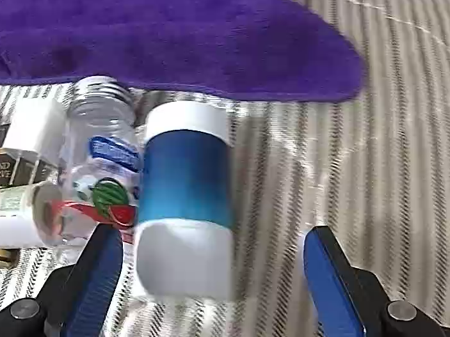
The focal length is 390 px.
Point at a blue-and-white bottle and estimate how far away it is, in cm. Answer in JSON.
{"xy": [185, 203], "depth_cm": 13.2}
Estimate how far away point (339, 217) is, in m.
0.15
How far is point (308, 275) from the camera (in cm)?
10.9
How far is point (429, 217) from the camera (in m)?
0.14
